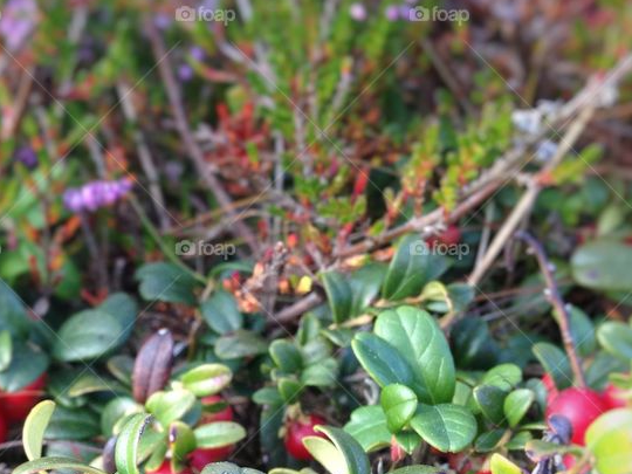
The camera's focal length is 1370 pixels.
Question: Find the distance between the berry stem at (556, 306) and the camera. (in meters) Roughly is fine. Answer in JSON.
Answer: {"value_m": 0.22}

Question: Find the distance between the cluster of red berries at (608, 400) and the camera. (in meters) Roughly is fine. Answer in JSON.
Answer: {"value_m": 0.21}

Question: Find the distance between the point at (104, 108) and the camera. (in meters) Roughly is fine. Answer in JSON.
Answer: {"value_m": 0.30}

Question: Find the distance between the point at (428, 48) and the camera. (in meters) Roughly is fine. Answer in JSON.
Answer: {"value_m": 0.30}

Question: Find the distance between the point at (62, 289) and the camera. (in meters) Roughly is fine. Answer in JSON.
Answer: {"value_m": 0.26}

